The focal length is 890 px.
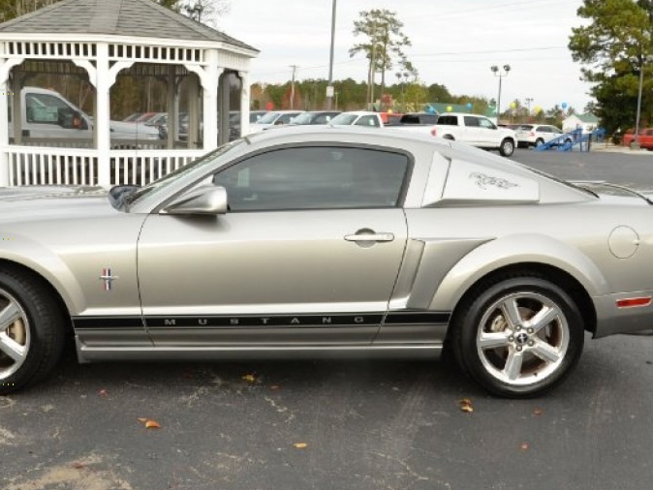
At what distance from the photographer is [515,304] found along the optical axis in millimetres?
5255

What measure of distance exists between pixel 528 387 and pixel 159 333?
219 centimetres

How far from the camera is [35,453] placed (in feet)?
14.2

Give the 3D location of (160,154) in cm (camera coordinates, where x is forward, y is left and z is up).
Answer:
(1287, 241, 131)

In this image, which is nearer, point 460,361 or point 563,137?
point 460,361

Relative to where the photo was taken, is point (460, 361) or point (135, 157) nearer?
point (460, 361)

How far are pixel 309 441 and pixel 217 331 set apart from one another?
2.83 feet

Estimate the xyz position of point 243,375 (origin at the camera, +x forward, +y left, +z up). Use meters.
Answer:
(5.62, 0.53, -0.83)

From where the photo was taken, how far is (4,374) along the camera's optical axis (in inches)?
199

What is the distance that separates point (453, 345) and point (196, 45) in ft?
28.1

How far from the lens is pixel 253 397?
524 centimetres

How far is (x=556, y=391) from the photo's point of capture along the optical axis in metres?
5.52

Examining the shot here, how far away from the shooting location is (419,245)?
511 centimetres

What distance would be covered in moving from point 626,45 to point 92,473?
6017 cm

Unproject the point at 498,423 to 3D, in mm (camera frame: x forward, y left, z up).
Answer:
(4962, -960, -998)

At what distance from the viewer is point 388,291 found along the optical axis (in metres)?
5.10

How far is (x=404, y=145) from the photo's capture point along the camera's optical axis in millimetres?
5384

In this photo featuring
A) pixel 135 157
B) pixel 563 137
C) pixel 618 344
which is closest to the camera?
pixel 618 344

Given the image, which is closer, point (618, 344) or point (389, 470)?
point (389, 470)

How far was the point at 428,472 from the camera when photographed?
4.30 meters

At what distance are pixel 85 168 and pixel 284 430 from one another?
9.27m

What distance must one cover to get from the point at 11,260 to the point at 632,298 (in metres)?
3.61

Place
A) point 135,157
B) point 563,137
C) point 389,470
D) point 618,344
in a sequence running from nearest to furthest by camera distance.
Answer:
1. point 389,470
2. point 618,344
3. point 135,157
4. point 563,137
